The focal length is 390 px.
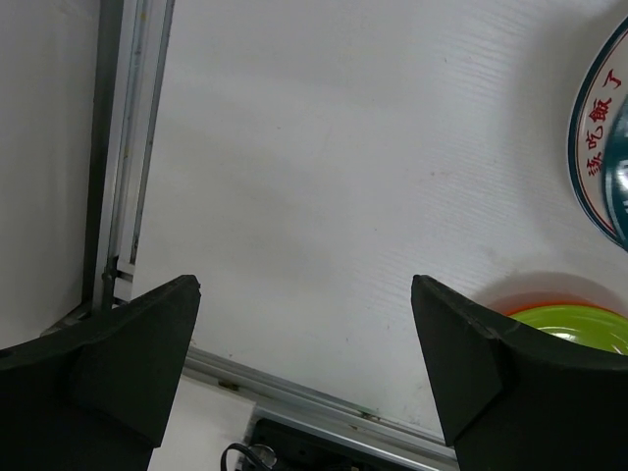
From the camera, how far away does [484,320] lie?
0.094 meters

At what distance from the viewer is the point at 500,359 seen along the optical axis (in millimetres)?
75

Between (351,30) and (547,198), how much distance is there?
16.9 centimetres

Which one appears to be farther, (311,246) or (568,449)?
(311,246)

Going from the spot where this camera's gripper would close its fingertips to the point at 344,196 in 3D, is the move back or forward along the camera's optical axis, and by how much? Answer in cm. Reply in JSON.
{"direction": "forward", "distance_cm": 12.6}

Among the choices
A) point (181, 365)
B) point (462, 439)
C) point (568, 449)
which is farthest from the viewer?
point (181, 365)

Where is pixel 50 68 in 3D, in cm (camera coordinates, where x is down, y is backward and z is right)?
(-12.8, -28.0, -19.7)

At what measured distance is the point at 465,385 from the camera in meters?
0.093

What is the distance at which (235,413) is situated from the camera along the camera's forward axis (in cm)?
35.2

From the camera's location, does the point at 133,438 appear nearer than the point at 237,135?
Yes

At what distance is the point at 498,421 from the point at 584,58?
0.242 meters

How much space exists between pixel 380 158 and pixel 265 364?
200 mm

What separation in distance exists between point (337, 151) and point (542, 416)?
0.224 meters

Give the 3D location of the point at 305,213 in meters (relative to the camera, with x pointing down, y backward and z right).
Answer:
(-0.020, -0.283, -0.008)

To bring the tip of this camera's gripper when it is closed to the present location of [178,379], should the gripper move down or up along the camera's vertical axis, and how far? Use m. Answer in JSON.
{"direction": "down", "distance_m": 0.030}

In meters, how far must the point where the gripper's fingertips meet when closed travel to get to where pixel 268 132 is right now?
0.152

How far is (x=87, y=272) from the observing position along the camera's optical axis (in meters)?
0.385

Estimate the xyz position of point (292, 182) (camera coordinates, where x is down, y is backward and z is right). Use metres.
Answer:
(-0.042, -0.277, -0.017)

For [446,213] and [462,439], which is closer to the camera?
[462,439]

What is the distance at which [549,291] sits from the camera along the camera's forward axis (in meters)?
0.278

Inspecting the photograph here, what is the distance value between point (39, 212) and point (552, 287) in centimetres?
40.8

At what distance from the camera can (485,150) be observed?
0.251 metres

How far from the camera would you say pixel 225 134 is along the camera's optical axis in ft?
0.891

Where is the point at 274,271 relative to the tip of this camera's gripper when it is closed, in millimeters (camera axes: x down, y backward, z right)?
(8, -154, -28)

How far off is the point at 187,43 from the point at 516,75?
0.212m

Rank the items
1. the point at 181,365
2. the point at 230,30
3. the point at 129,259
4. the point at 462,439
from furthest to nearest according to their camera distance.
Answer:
1. the point at 129,259
2. the point at 230,30
3. the point at 181,365
4. the point at 462,439

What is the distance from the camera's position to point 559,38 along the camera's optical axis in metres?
0.224
